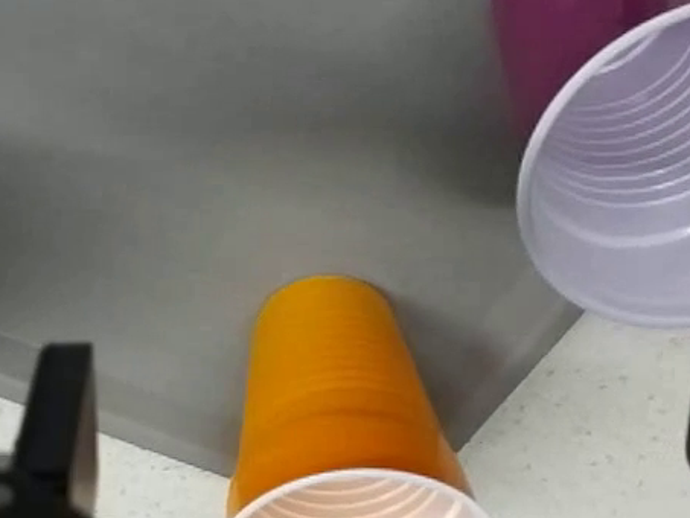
As the crow flies, the spot at pixel (212, 297) to the orange cup at pixel (348, 438) is 4.6 inches.
The orange cup at pixel (348, 438) sits 13.5 inches from the camera.
The additional distance from the camera to the spot at pixel (121, 415), beyond the spot at pixel (642, 313), is 5.9 inches.
Looking through the camera, the spot at pixel (483, 235) is about 17.1 inches away.
The estimated depth of the spot at pixel (212, 297) from the camera is 17.3 inches.
